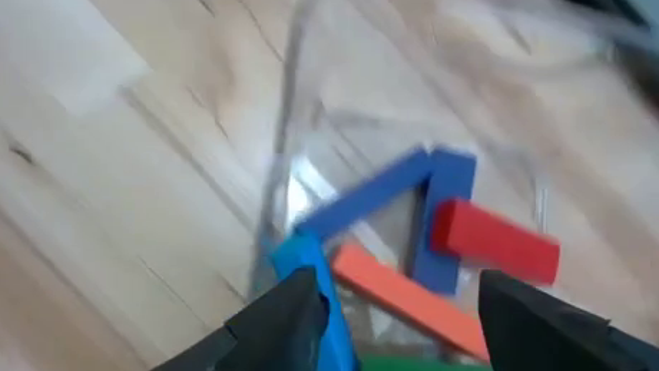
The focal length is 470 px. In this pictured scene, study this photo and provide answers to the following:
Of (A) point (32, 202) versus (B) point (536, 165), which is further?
(B) point (536, 165)

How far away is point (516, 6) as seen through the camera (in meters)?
0.292

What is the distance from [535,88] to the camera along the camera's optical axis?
0.282m

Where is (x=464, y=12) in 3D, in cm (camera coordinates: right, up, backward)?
(8.3, 10.6, -28.5)

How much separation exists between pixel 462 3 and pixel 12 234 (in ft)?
0.891

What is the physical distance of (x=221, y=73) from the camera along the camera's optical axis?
0.254 m

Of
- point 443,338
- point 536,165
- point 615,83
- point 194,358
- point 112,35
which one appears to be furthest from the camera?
point 615,83

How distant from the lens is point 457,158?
24.2 centimetres

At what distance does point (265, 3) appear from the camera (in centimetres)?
26.7

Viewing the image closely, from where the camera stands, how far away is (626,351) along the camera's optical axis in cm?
6.3

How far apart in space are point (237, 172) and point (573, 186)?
19.6 cm

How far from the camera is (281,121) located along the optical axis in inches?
10.01

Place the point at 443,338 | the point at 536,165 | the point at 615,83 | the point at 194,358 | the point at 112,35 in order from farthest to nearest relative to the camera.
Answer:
the point at 615,83, the point at 536,165, the point at 112,35, the point at 443,338, the point at 194,358

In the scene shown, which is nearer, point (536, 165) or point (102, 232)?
point (102, 232)

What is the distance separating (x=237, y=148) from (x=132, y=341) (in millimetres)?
106

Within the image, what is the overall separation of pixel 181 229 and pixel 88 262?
0.145ft

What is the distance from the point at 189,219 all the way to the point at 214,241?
16 mm

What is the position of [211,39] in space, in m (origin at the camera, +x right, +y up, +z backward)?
(-0.063, 0.078, -0.257)

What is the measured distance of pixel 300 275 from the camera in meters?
0.100

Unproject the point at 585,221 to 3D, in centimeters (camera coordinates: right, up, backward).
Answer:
(15.3, -2.1, -26.9)

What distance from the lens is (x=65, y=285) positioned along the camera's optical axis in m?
0.222

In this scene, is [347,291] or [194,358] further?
[347,291]

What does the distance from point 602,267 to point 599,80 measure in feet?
0.389
